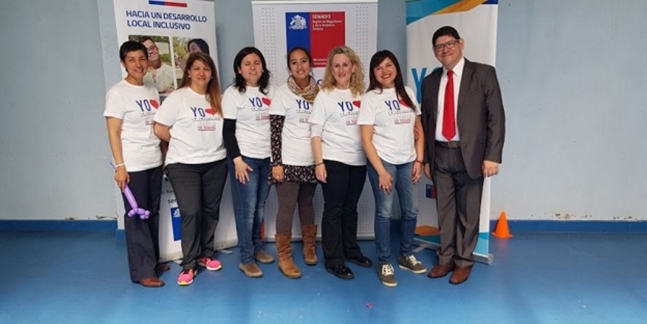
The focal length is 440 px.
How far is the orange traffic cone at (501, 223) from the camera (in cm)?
376.0
